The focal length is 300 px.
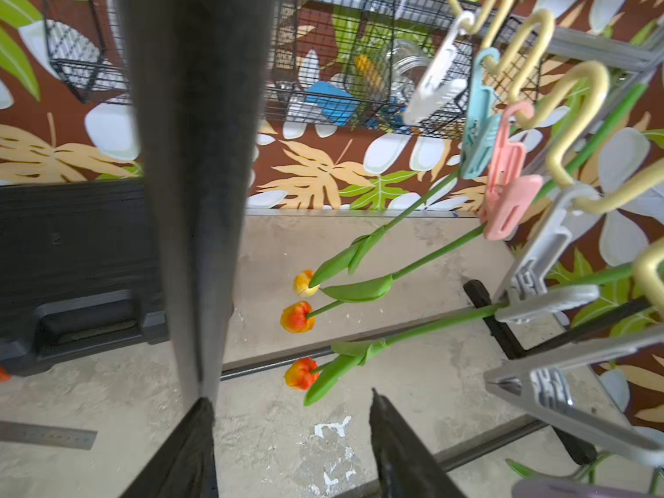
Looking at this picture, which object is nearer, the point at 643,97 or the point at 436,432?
the point at 436,432

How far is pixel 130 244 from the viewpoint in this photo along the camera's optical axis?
41.1cm

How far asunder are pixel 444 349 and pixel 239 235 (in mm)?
592

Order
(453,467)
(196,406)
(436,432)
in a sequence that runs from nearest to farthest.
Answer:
(196,406) → (453,467) → (436,432)

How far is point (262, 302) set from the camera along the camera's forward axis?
51.0cm

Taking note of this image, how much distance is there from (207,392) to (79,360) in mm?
436

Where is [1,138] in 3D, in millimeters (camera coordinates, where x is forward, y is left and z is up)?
(399, 516, 162)

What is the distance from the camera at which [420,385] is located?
0.520 meters

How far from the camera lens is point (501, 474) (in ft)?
1.579

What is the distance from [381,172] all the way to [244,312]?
0.416 m

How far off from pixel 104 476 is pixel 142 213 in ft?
1.099

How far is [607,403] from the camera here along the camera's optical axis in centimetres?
62.2

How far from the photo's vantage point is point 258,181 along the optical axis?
609 mm

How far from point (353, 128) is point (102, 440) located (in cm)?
59.5

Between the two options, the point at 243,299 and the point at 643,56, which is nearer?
the point at 243,299

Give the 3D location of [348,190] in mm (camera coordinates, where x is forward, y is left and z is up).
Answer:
(700, -34, 129)

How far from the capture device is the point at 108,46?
35.6 cm

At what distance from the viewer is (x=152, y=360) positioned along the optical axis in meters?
0.403

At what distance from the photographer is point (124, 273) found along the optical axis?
15.09 inches

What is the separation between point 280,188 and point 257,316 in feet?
0.899

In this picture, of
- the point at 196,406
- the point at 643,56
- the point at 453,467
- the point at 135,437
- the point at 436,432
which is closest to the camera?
the point at 196,406

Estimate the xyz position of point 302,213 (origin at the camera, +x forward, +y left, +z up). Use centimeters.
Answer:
(67.4, 7.3, 7.7)

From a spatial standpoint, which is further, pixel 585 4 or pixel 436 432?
pixel 585 4
